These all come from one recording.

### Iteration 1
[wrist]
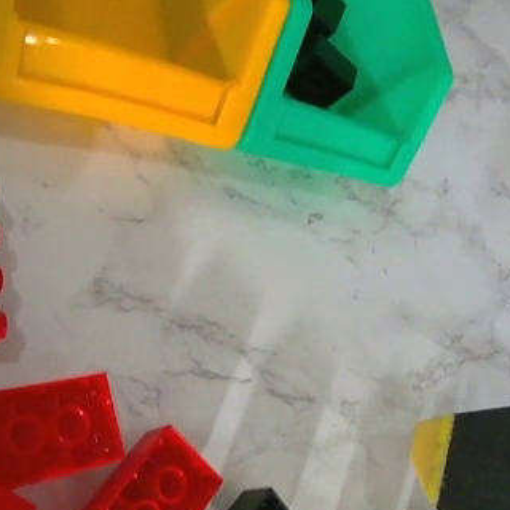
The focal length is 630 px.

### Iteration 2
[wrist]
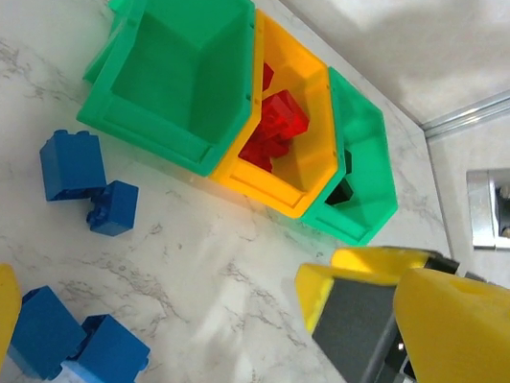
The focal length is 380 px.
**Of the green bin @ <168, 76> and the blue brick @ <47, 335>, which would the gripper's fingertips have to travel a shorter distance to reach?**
blue brick

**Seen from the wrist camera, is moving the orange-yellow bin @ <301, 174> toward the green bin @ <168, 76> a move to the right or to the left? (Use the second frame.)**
left

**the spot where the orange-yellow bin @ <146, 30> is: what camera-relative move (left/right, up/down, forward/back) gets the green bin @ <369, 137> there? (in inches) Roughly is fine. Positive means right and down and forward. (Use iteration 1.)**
[-5, -2, -1]

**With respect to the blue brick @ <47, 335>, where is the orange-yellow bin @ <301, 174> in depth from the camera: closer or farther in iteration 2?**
farther

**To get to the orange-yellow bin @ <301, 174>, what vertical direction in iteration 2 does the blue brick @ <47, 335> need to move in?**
up

